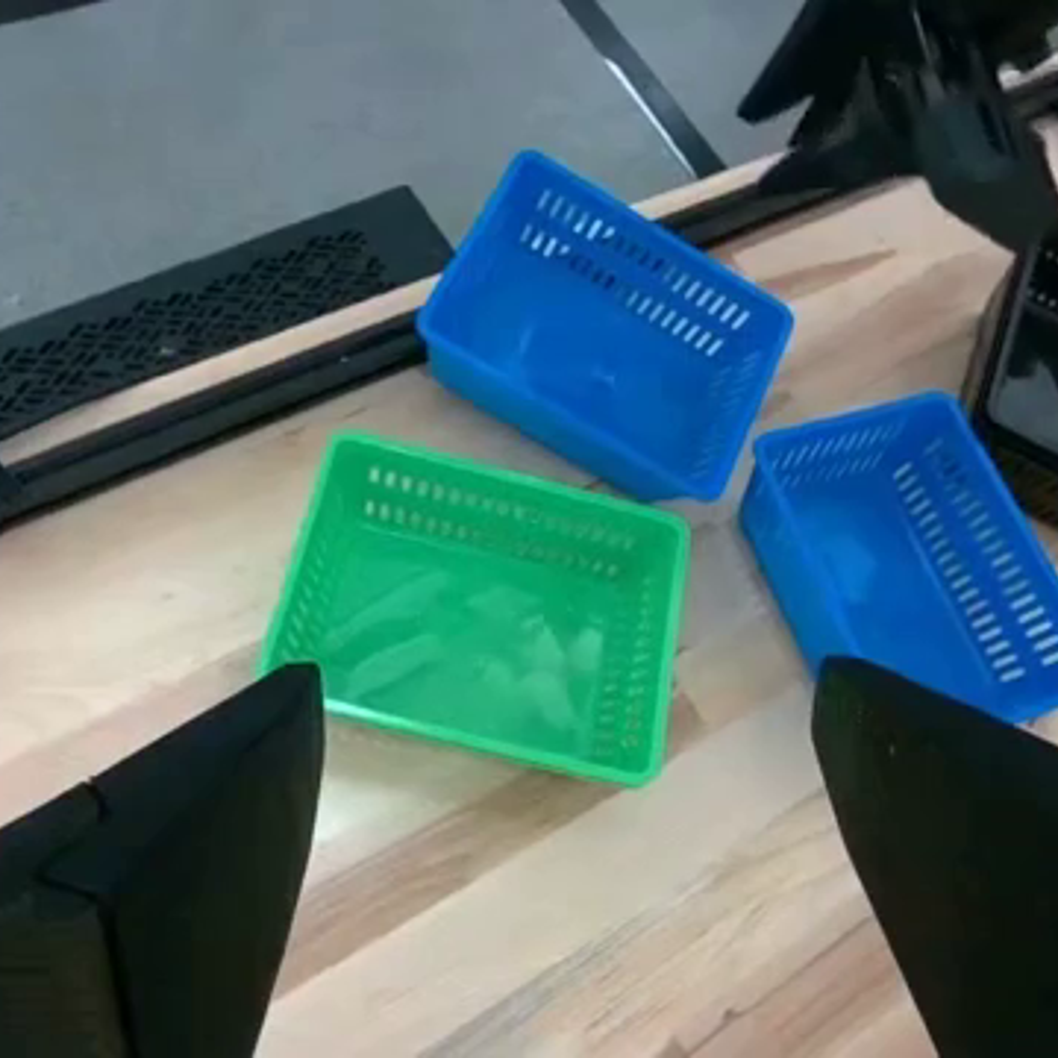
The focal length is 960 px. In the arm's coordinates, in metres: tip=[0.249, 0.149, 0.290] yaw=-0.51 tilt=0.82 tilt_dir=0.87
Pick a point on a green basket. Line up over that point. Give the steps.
Green basket: pixel (483, 586)
Spot straight below the gripper: (366, 913)
Gap right in the image ~ 0.047 m
Gap up in the image ~ 0.142 m
Image right, in the arm's axes = (cos(yaw), sin(yaw)) = (cos(-0.51), sin(-0.51)) = (0.873, -0.488)
Image up, in the arm's axes = (-sin(yaw), cos(yaw)) = (0.488, 0.873)
Move = gap right * image right + gap up * image up = 0.047 * (0.873, -0.488) + 0.142 * (0.488, 0.873) = (0.110, 0.101) m
Target = tip + move = (0.249, 0.149) + (0.110, 0.101) = (0.359, 0.250) m
Length of the move = sqrt(0.110**2 + 0.101**2) = 0.149 m
Lined up already (within 0.02 m)? 0.149 >= 0.02, so no
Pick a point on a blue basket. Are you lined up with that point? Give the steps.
Blue basket: pixel (601, 336)
Spot straight below the gripper: (366, 913)
Gap right in the image ~ 0.108 m
Gap up in the image ~ 0.283 m
Image right, in the arm's axes = (cos(yaw), sin(yaw)) = (cos(-0.51), sin(-0.51)) = (0.873, -0.488)
Image up, in the arm's axes = (-sin(yaw), cos(yaw)) = (0.488, 0.873)
Move = gap right * image right + gap up * image up = 0.108 * (0.873, -0.488) + 0.283 * (0.488, 0.873) = (0.232, 0.194) m
Target = tip + move = (0.249, 0.149) + (0.232, 0.194) = (0.481, 0.343) m
Length of the move = sqrt(0.232**2 + 0.194**2) = 0.302 m
Lined up (within 0.02 m)? 0.302 >= 0.02, so no
